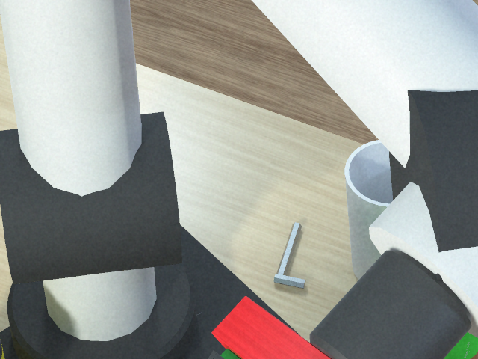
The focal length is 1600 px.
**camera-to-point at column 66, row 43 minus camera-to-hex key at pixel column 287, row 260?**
-26.0 centimeters.

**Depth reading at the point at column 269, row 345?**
76.1 centimeters.

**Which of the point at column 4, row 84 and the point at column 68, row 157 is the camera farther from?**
The point at column 4, row 84.

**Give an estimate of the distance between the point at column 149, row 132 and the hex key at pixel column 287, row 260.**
21.4 centimeters.

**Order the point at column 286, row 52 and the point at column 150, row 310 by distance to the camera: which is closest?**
The point at column 150, row 310.

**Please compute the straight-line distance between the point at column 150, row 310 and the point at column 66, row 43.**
26.0 centimeters.

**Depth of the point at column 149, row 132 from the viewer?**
104.7 centimeters.

